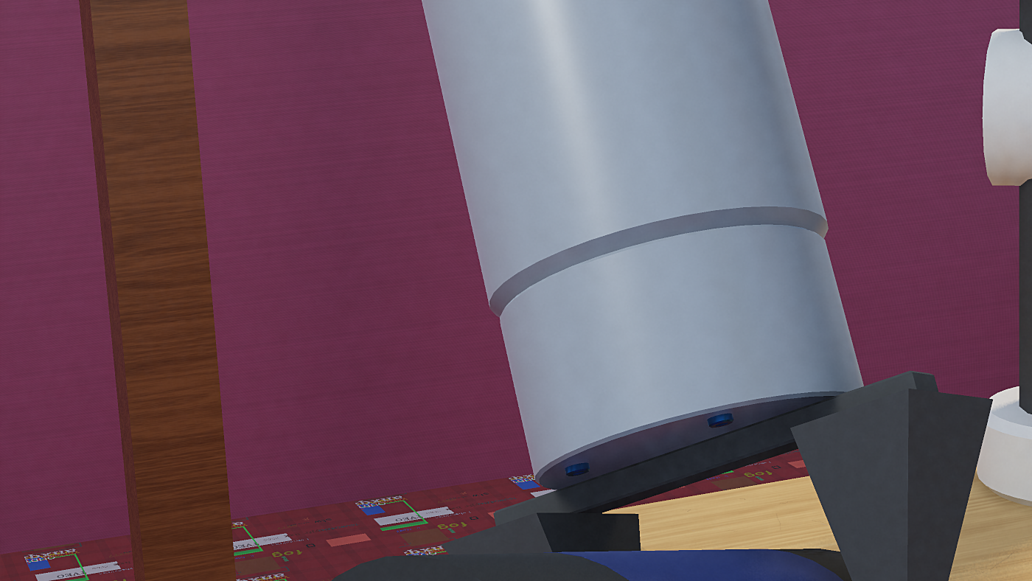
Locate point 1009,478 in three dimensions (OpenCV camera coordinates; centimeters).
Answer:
(20.9, 7.9, 90.1)

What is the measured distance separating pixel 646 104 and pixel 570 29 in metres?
0.022

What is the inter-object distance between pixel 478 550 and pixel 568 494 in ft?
0.073

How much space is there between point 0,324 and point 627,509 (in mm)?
2429

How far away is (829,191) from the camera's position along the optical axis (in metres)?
3.606

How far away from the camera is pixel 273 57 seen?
128.37 inches

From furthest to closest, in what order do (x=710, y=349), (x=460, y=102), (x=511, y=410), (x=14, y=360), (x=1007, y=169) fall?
(x=511, y=410) > (x=14, y=360) > (x=1007, y=169) > (x=460, y=102) > (x=710, y=349)

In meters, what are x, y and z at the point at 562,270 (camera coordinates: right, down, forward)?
(0.009, -0.004, 0.418)

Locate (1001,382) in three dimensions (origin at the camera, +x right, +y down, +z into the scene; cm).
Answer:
(86.2, 16.3, 378.7)

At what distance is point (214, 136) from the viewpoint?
3256 millimetres

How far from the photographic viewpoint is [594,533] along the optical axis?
0.449 metres

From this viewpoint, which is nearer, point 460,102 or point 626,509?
point 460,102

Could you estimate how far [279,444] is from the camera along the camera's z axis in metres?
3.384

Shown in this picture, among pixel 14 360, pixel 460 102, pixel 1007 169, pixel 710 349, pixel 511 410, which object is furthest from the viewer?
pixel 511 410

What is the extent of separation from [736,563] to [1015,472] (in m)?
0.534

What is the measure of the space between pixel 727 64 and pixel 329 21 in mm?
2896

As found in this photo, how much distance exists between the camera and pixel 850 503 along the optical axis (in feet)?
1.310

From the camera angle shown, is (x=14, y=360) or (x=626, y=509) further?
(x=14, y=360)

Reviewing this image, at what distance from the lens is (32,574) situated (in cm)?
317.7

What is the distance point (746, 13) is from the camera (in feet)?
1.425

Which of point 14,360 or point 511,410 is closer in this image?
point 14,360

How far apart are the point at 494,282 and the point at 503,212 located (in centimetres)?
1.5

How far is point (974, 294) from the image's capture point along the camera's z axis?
3.735 m
